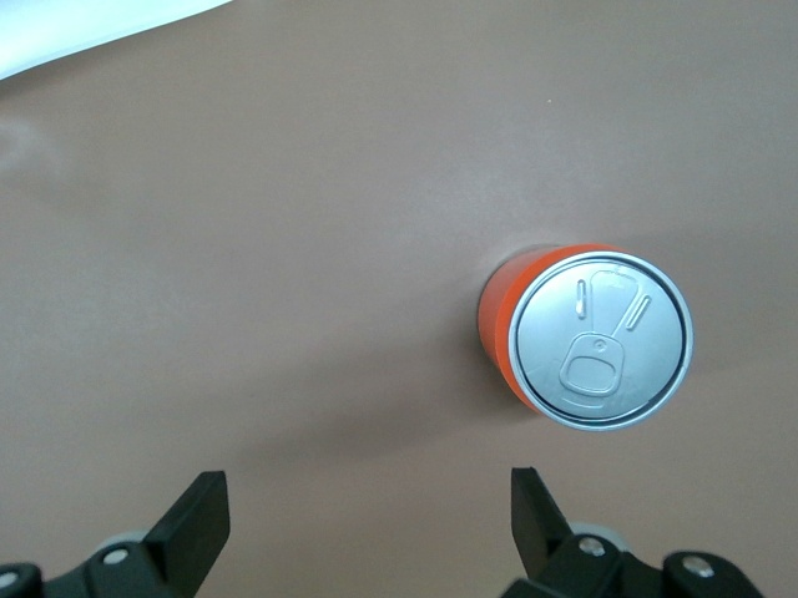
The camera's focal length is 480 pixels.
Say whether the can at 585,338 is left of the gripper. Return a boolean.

False

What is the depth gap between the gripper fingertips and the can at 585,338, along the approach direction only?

27.2 cm.

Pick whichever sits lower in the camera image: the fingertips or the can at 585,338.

The fingertips.

